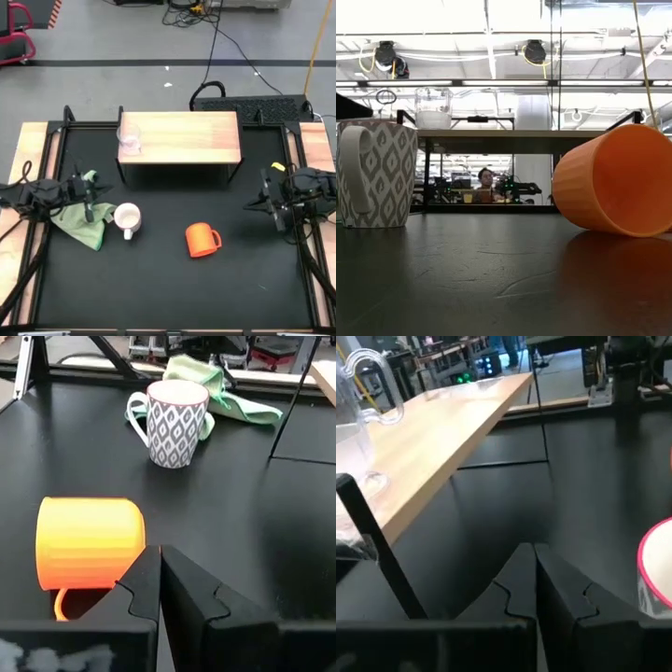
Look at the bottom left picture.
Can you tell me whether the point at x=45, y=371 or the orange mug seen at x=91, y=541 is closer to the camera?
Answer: orange mug seen at x=91, y=541
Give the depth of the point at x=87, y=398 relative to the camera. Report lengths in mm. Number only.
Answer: 628
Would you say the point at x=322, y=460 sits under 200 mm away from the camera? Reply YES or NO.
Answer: NO
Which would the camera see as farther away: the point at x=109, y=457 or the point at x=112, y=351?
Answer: point at x=112, y=351
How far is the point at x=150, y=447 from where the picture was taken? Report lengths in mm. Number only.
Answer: 454
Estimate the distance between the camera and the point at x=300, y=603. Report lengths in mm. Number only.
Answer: 312
